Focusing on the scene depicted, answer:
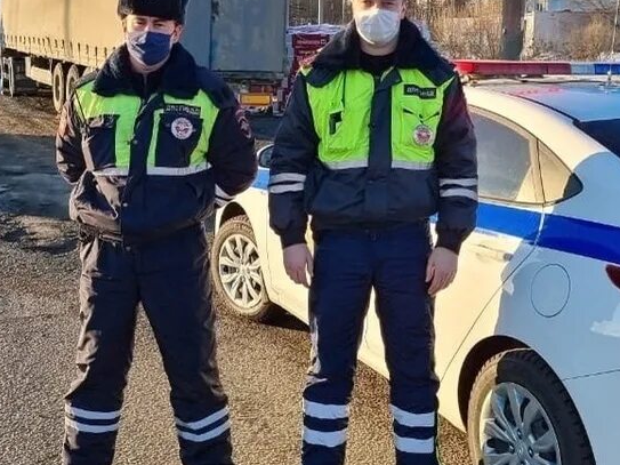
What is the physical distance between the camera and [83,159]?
11.5ft

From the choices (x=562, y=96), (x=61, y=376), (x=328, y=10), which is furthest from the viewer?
(x=328, y=10)

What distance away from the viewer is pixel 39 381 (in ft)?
15.2

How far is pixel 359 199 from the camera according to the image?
3264 mm

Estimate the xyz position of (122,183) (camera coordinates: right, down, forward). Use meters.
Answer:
(-0.65, -0.17, 3.30)

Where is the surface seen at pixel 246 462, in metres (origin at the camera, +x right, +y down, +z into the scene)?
(-0.26, 0.91, 3.89)

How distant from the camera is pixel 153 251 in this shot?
3348mm

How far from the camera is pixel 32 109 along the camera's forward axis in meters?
19.4

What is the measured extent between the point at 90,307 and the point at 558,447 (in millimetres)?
1628

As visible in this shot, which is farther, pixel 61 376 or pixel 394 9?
pixel 61 376

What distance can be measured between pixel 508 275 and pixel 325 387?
0.75 metres

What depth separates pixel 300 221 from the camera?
339 cm

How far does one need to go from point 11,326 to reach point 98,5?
912 cm

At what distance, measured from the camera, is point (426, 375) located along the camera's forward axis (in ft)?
11.2

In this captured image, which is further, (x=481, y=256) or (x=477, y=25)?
(x=477, y=25)

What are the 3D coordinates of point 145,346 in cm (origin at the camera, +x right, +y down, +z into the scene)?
(-88, 61, 518)

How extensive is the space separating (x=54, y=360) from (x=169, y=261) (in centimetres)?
187

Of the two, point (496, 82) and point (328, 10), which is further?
point (328, 10)

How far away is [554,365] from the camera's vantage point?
10.0ft

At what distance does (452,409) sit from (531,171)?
0.93 m

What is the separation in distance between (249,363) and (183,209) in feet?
6.05

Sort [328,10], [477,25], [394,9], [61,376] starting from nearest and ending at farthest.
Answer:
[394,9], [61,376], [477,25], [328,10]

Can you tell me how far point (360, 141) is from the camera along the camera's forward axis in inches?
129
